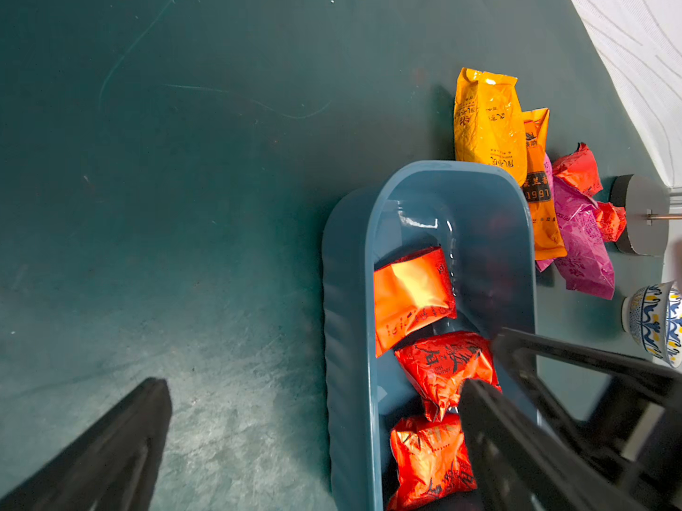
In the plane perpendicular to the gripper's axis, the tool must move to align with the yellow tea bag @ (487, 107) by 14.4cm to the right and 5.0cm up.
Relative to my fingers, the blue storage box @ (456, 205) is on my right.
The lateral offset of the red tea bag @ (447, 359) from the gripper fingertips is 9.5cm to the right.
In camera coordinates, the blue storage box @ (456, 205) has a depth of 25.5cm.
The remaining forward travel before the fingers are even with the yellow tea bag @ (487, 107) is 21.5cm.
